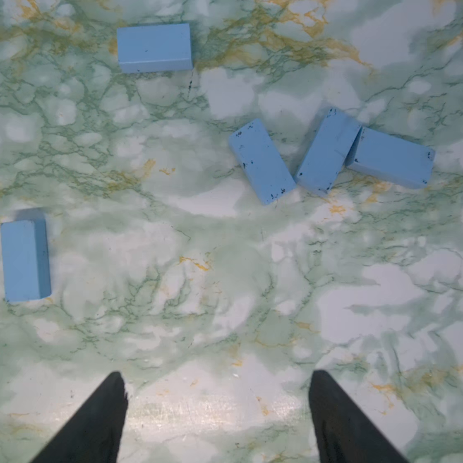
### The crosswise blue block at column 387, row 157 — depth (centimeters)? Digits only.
22.3

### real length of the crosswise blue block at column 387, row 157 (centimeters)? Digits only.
6.5

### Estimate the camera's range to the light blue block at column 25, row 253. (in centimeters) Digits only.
21.8

